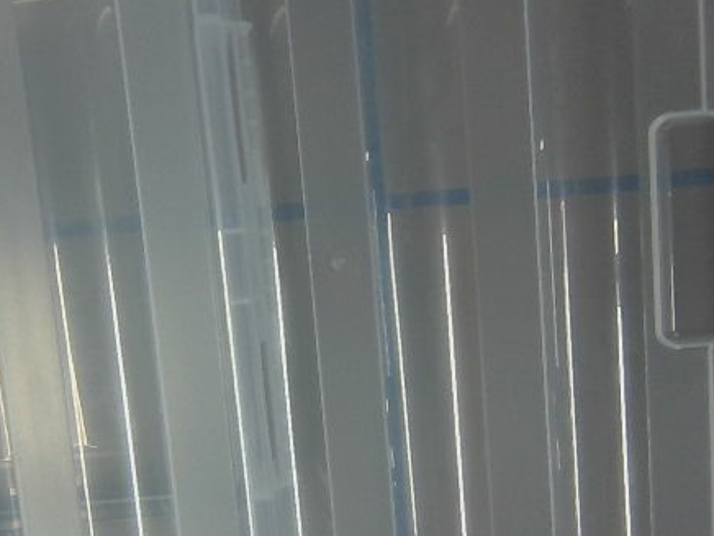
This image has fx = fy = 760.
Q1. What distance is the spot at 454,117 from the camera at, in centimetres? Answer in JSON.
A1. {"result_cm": 46.0}

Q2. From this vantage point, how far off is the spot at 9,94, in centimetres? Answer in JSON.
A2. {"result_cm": 43.1}

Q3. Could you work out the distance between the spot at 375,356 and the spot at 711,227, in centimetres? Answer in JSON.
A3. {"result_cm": 21.9}

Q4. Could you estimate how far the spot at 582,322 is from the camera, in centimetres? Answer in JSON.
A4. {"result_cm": 47.6}

